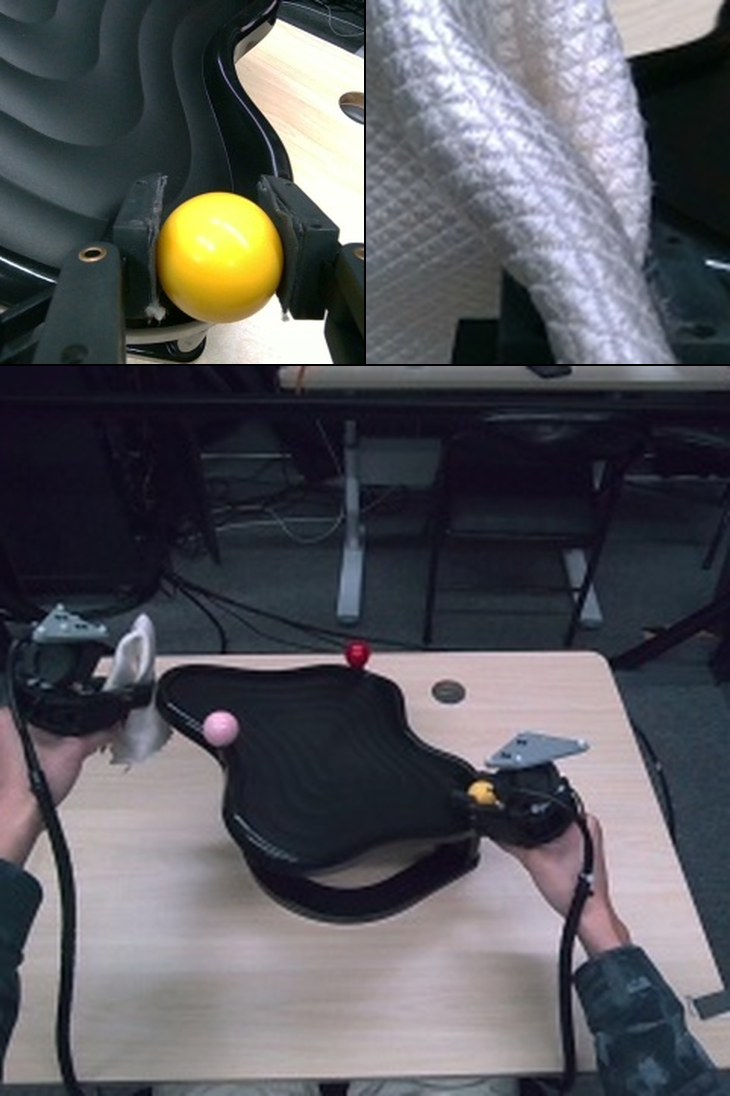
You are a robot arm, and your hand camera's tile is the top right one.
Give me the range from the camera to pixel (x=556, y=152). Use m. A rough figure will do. 0.08
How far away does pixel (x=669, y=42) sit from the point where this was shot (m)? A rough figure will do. 0.49
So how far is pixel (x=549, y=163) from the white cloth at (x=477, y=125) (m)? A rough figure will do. 0.01
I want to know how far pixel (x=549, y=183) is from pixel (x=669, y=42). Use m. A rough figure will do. 0.42
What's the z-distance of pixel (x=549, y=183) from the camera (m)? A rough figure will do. 0.08
